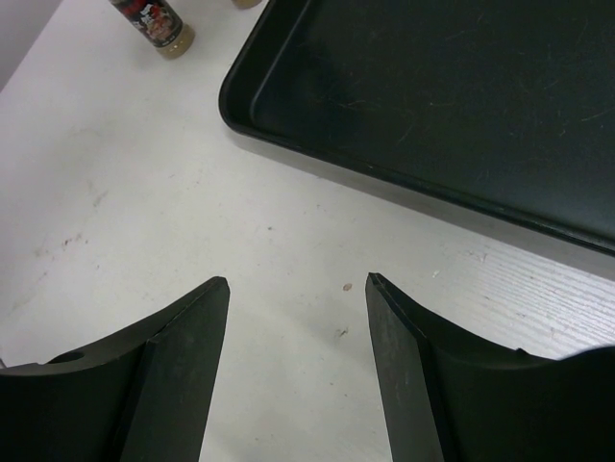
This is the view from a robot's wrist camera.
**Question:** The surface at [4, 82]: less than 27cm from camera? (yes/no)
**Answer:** no

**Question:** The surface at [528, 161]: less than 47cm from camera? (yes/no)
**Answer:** yes

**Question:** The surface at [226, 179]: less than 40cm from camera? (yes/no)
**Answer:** yes

